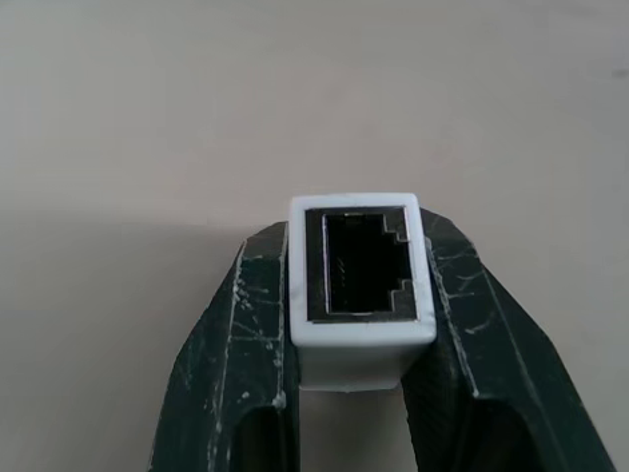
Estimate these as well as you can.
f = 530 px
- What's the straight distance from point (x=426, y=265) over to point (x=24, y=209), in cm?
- about 8.6 centimeters
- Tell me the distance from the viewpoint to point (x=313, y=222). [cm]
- about 7.6 centimeters
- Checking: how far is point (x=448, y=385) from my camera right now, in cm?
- about 6.3 centimeters
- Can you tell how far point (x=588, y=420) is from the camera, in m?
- about 0.059 meters
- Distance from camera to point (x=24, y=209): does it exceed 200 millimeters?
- no
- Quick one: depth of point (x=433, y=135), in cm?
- about 11.7 centimeters
